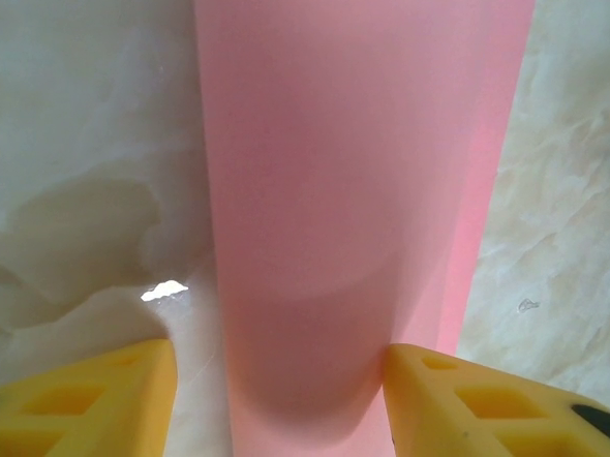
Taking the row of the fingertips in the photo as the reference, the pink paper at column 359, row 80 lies above it.
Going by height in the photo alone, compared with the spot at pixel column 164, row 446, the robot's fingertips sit higher.
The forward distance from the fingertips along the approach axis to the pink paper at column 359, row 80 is 1cm.
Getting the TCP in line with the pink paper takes 1cm to the right and 6cm up.
